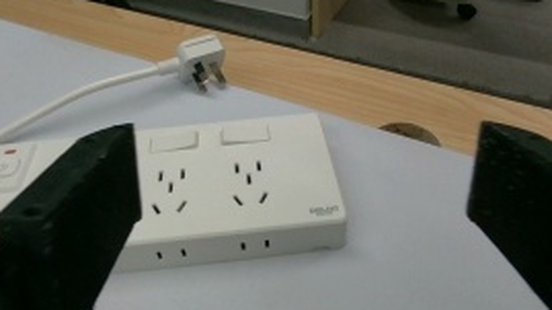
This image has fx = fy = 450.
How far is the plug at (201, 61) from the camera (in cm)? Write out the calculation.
True span ≈ 3.9 cm
Edges: (199, 38), (205, 89)
Span in the image = √((205 − 199)² + (89 − 38)²) = 51 px
Distance = focal length × true span / span in the image = 450 × 3.9 / 51 = 34.4 cm
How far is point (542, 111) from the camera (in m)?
0.345
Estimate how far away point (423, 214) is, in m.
0.254
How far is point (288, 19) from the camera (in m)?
1.549
